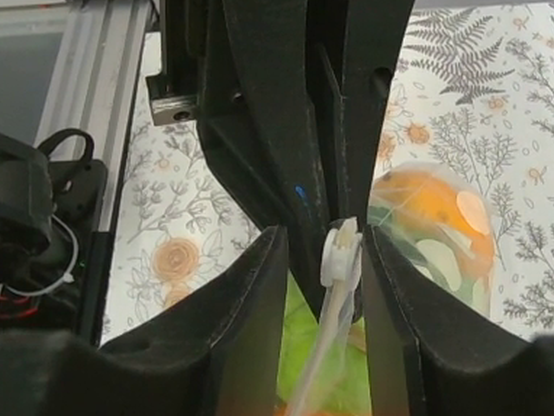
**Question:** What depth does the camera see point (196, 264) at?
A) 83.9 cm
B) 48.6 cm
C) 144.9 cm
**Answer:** B

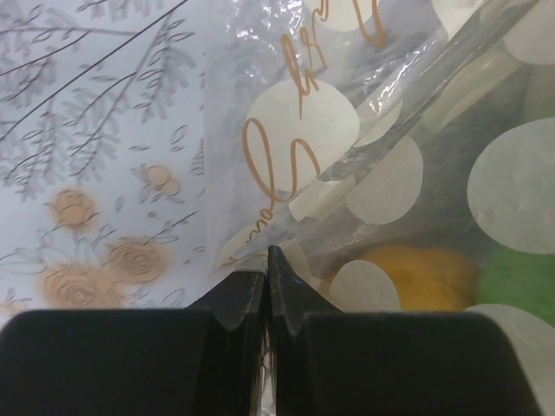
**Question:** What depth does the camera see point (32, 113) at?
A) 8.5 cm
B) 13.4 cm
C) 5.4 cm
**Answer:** B

